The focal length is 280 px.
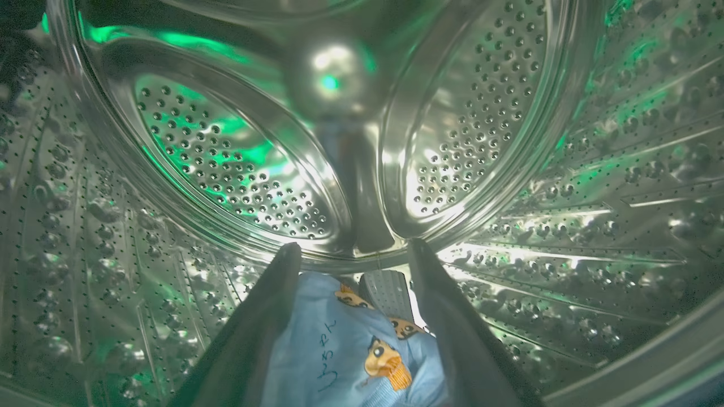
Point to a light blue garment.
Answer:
[339, 350]

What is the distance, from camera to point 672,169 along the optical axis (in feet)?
0.754
